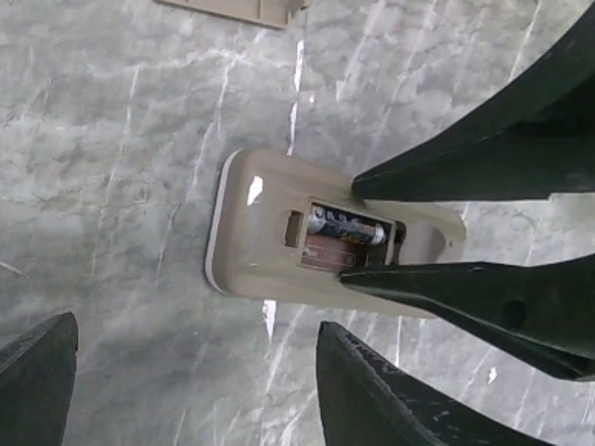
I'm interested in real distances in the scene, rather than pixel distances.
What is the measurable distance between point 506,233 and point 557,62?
0.20 meters

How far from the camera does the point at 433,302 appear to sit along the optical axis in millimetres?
178

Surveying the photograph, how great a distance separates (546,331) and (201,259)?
109mm

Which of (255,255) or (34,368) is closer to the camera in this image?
(34,368)

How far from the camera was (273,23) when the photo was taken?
0.21m

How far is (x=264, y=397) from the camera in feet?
0.74

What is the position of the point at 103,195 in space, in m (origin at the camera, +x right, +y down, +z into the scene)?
(-0.058, -0.008, 0.174)

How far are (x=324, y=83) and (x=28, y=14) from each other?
0.11 meters

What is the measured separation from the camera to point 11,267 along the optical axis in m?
0.16

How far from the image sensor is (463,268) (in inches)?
6.67

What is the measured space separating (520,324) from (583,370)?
42 millimetres

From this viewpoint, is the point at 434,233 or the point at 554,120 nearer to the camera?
the point at 554,120

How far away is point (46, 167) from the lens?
0.529 ft

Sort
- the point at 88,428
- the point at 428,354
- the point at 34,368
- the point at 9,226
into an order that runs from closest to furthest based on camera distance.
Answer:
the point at 34,368 < the point at 9,226 < the point at 88,428 < the point at 428,354

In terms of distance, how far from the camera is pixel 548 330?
133 mm

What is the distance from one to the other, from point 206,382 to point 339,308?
0.06 metres

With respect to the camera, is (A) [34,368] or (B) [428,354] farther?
(B) [428,354]

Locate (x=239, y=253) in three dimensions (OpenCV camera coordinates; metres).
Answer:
(-0.018, 0.010, 0.190)

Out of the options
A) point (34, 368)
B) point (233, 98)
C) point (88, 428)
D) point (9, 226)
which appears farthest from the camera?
point (233, 98)

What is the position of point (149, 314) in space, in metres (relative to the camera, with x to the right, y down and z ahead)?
(-0.048, 0.030, 0.188)

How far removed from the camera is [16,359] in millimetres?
104

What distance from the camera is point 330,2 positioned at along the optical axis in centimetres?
23.4

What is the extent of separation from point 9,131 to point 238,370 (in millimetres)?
115
